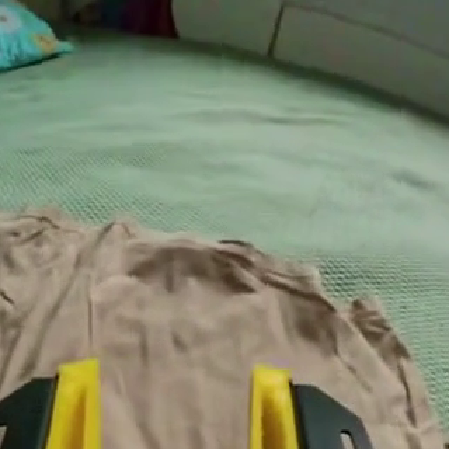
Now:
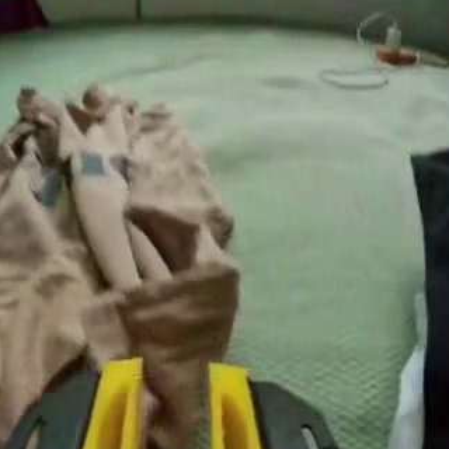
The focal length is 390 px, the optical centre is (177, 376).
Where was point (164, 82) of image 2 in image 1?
[285, 140]
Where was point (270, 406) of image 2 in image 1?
moved
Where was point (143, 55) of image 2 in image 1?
[267, 101]
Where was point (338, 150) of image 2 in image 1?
out of view
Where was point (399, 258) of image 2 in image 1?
out of view
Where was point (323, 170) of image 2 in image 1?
out of view
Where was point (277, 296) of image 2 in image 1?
out of view
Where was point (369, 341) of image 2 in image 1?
out of view
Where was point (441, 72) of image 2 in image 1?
out of view
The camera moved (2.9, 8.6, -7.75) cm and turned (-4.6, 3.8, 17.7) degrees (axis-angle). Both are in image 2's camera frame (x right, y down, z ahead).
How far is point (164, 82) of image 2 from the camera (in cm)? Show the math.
Same point in image 1: (285, 140)
Lens distortion: too large to triangulate
Depth by eye ≈ 54.2 cm
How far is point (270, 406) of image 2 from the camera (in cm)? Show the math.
Same point in image 1: it moved, so can't triangulate
Depth by eye ≈ 9.7 cm
